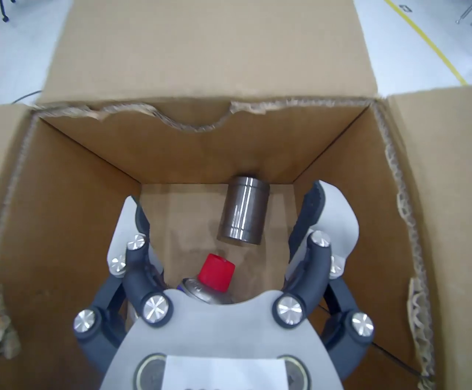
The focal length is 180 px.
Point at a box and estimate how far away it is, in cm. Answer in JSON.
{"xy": [161, 101], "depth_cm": 10.9}
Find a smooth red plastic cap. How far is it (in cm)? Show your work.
Position in the image: (217, 271)
Opposite edges: (202, 265), (230, 279)
Span in pixels = √((230 − 202)² + (279 − 265)²) = 31 px
Physical span ≈ 3.2 cm
Distance from the camera = focal length × physical span ÷ span in pixels = 180 × 3.2 ÷ 31 = 18.6 cm
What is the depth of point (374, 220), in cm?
11.2
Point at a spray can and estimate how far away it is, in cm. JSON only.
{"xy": [208, 287], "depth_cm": 16.9}
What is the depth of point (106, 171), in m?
0.186
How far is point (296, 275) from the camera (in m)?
0.073
